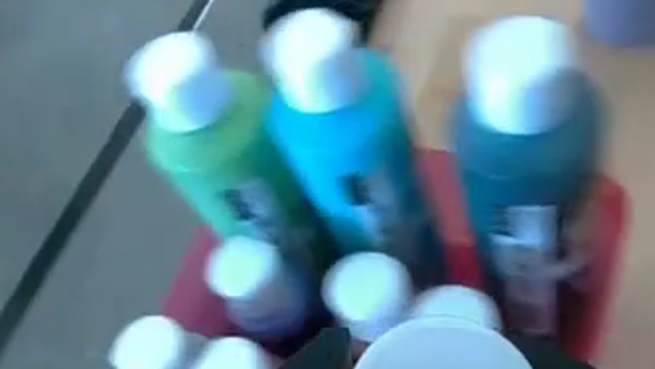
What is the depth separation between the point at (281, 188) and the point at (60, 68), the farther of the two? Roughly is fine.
Just about 6 ft.
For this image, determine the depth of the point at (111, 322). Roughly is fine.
I'd estimate 5 ft.
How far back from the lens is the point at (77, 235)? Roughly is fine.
It's 5 ft away.
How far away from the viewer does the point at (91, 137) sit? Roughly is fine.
About 6 ft from the camera.
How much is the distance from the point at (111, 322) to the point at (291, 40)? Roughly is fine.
5 ft
